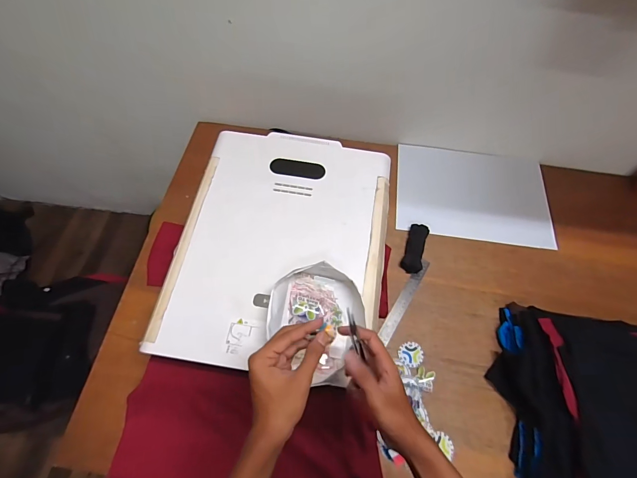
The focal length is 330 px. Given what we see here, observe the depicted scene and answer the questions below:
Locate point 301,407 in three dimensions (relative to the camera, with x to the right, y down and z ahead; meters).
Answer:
(-0.020, 0.193, 0.383)

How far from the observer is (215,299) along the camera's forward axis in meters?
0.608

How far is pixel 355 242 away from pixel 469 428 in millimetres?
452

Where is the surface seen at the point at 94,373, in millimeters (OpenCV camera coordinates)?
(-462, 278, 687)

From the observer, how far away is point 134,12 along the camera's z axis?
181.8cm

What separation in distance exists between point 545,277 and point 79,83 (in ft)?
7.640

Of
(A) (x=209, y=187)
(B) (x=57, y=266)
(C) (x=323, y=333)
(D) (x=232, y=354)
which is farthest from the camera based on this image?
(B) (x=57, y=266)

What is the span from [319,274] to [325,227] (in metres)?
0.123

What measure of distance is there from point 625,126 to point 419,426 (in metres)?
1.133

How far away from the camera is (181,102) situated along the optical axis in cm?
208.3

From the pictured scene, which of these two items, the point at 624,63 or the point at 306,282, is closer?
the point at 306,282

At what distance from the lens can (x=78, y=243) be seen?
66.56 inches

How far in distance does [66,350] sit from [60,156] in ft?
4.453

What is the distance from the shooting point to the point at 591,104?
101.7cm

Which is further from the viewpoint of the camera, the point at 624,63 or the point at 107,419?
the point at 624,63

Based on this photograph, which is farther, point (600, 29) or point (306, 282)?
point (600, 29)

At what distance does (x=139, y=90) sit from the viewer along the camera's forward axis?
1981mm

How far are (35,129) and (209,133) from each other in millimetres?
1394

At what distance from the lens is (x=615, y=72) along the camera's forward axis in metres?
0.949

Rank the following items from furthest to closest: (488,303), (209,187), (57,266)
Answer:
(57,266) > (488,303) > (209,187)

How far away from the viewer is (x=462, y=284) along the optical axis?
84.0 cm

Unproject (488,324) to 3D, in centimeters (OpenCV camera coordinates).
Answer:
(39.3, 19.9, 76.9)

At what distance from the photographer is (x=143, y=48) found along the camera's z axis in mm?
1910
